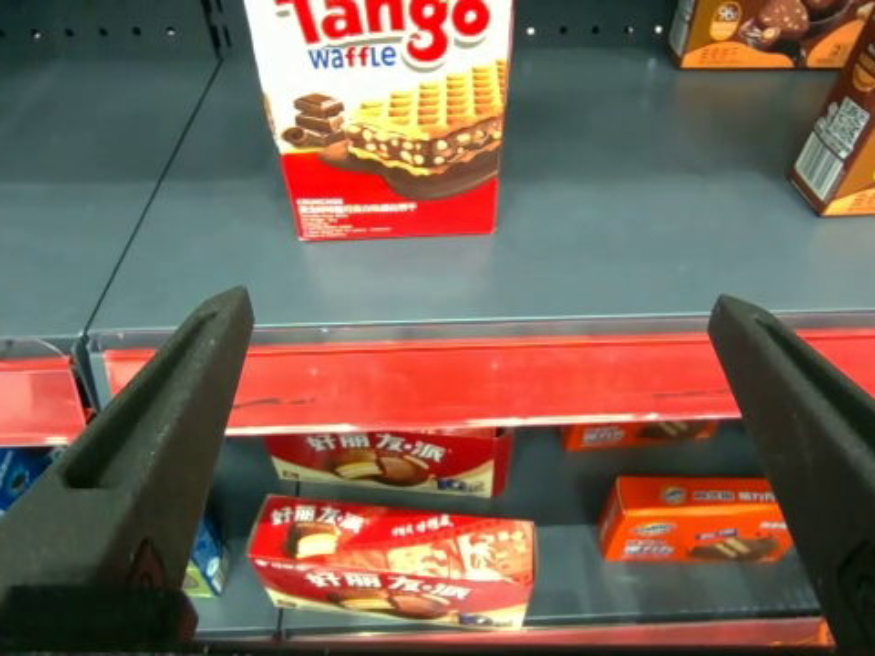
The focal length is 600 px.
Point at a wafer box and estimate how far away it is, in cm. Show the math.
Location: (392, 126)
Endpoints: (268, 120), (504, 120)
Apparent size = 504 - 268 = 236 px
Actual size ≈ 9.2 cm
Depth = focal length * actual size / apparent size = 600 * 9.2 / 236 = 23.4 cm
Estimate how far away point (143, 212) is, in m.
0.29
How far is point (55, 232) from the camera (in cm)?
27.7
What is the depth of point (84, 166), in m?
0.32
